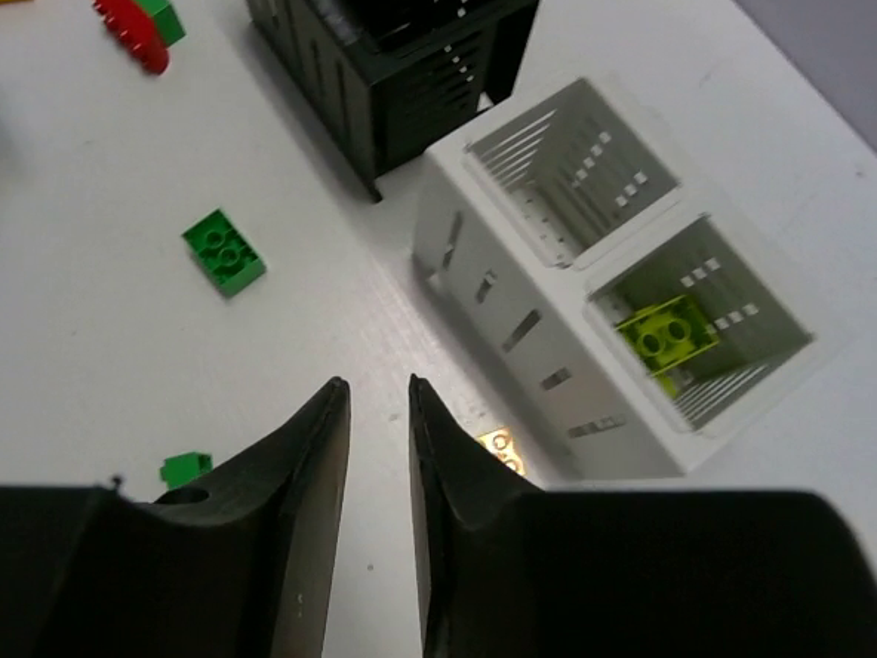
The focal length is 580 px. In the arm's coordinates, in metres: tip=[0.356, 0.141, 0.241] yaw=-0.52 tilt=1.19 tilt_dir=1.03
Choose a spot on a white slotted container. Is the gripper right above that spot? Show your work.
White slotted container: pixel (569, 221)
Spot straight below the gripper: (377, 461)
Offset right in the picture: about 0.122 m
Offset up in the picture: about 0.152 m
Picture right, in the arm's axes = (cos(yaw), sin(yaw)) = (cos(-0.52), sin(-0.52)) = (0.868, -0.497)
Picture up, in the arm's axes = (-sin(yaw), cos(yaw)) = (0.497, 0.868)
Move = offset right * picture right + offset up * picture up = 0.122 * (0.868, -0.497) + 0.152 * (0.497, 0.868) = (0.181, 0.071) m
Goal = tip + move = (0.356, 0.141) + (0.181, 0.071) = (0.537, 0.212) m
Distance to move = sqrt(0.181^2 + 0.071^2) = 0.194 m
Lined up (within 0.02 m)? 0.194 >= 0.02, so no
